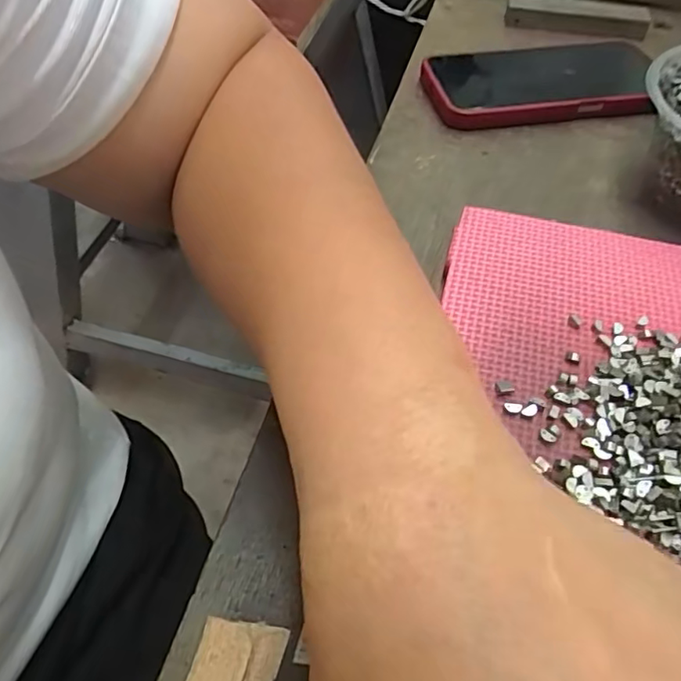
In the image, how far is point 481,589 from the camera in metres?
0.10

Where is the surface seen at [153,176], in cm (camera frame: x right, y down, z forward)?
(-7.8, -6.8, 23.8)

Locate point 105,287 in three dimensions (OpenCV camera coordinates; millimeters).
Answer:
(-517, -116, 1259)

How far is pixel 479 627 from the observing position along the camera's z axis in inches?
4.00

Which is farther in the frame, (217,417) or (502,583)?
(217,417)

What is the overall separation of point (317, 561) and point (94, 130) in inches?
6.41

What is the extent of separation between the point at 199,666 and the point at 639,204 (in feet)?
1.08

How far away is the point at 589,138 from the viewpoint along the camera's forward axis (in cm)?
37.5

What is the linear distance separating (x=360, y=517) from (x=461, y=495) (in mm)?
21

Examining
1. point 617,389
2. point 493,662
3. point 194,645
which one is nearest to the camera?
point 493,662

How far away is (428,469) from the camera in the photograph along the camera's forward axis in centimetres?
11.8

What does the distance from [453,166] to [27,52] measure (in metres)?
0.25

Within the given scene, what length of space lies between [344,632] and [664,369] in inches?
7.25

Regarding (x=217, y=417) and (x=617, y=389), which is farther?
(x=217, y=417)

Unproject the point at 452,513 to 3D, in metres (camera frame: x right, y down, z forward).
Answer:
(0.022, 0.034, 0.113)

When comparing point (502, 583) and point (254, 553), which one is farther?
point (254, 553)

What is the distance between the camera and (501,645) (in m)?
0.10

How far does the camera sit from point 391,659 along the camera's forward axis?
10.3 cm

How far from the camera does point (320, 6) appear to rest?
59.7cm

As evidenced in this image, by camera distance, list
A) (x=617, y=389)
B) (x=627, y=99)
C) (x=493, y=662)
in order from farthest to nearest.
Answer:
1. (x=627, y=99)
2. (x=617, y=389)
3. (x=493, y=662)

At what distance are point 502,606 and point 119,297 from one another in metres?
1.25

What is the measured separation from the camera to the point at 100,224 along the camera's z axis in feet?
3.48

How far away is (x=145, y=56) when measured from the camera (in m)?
0.19
